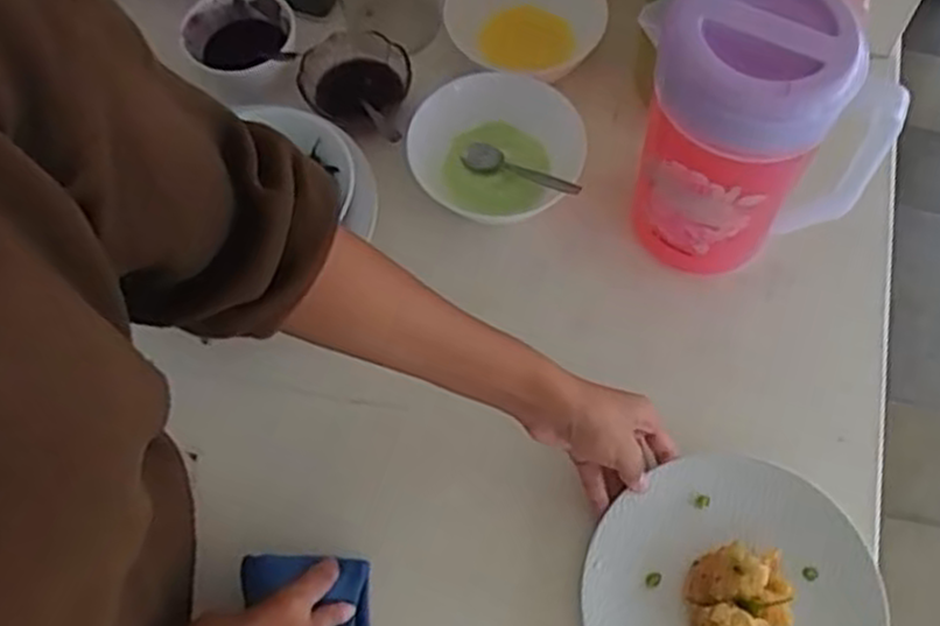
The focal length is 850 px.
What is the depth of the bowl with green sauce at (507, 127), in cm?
73.3
